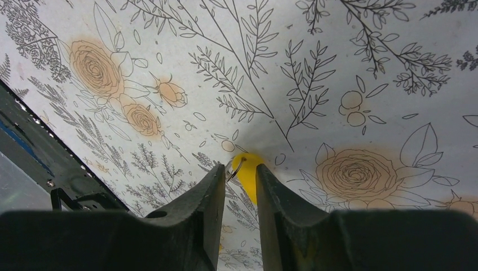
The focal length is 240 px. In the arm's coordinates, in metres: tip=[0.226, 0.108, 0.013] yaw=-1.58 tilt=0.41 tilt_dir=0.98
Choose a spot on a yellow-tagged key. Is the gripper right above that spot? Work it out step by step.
Yellow-tagged key: at (246, 173)
Spot straight below the gripper: (243, 161)
Offset right in the image: about 0.003 m
Offset up in the image: about -0.007 m
Image right, in the arm's axes = (cos(yaw), sin(yaw)) = (cos(-1.58), sin(-1.58)) = (-0.009, -1.000)
Image up, in the arm's axes = (-sin(yaw), cos(yaw)) = (1.000, -0.009)
Move = offset right * image right + offset up * image up = 0.003 * (-0.009, -1.000) + (-0.007) * (1.000, -0.009) = (-0.007, -0.003) m
New position = tip + move = (0.226, 0.108) + (-0.007, -0.003) = (0.219, 0.105) m
Length of the move = sqrt((-0.007)^2 + (-0.003)^2) = 0.008 m
Lined up (within 0.02 m)? 0.008 < 0.02, so yes
